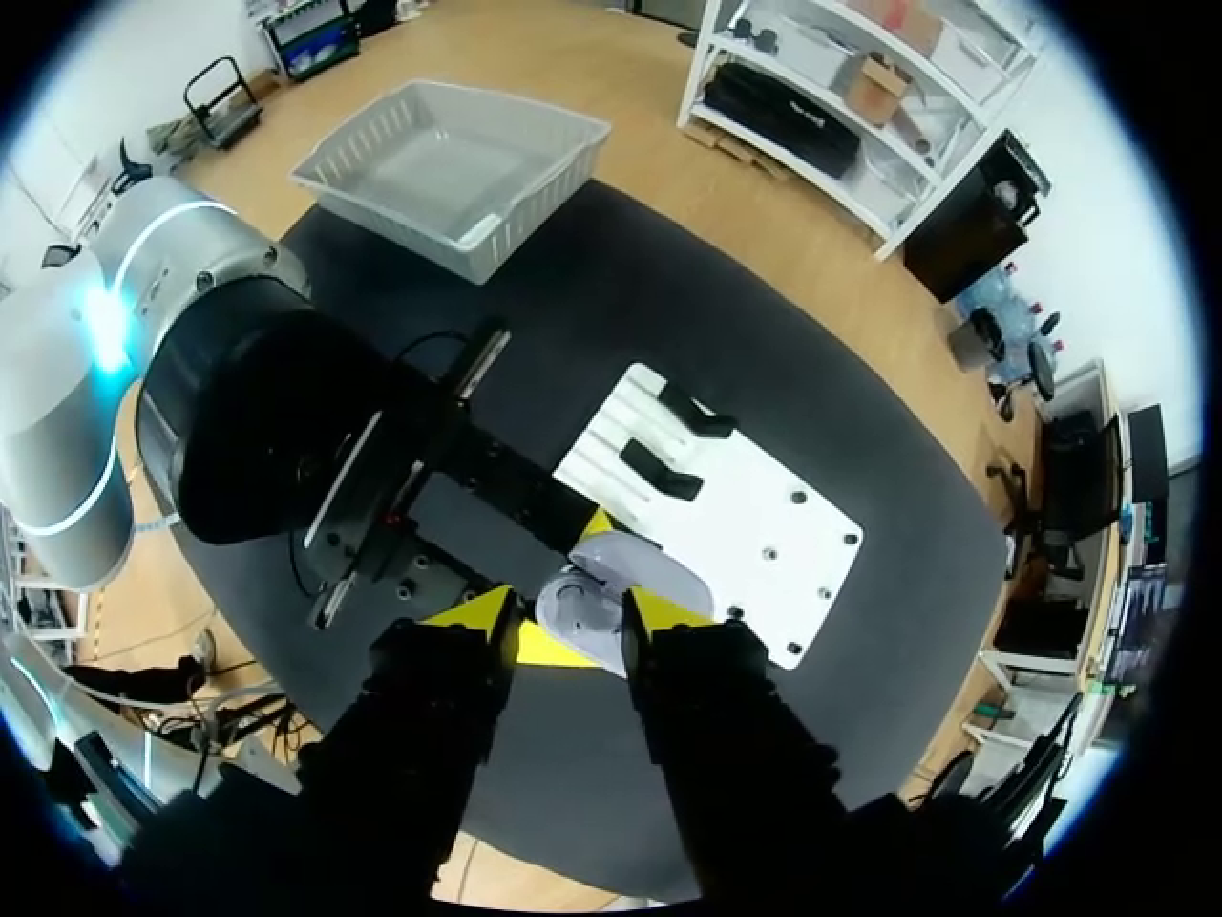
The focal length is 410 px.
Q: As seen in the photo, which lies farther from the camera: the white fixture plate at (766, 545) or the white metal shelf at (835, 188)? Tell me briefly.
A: The white metal shelf is farther.
